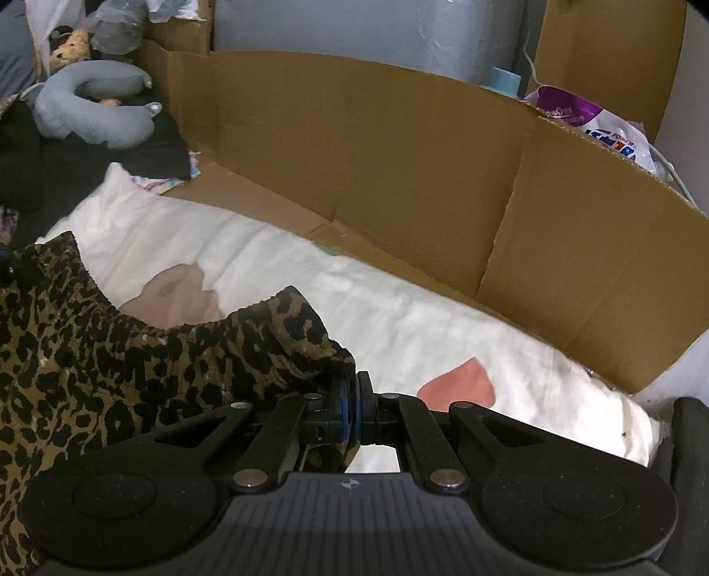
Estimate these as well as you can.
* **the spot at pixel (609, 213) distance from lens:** 21 centimeters
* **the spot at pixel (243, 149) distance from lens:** 50 centimeters
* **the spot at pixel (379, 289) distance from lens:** 33 centimeters
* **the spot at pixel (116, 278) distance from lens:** 30 centimeters
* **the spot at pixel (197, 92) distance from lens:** 49 centimeters
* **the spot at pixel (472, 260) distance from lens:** 34 centimeters
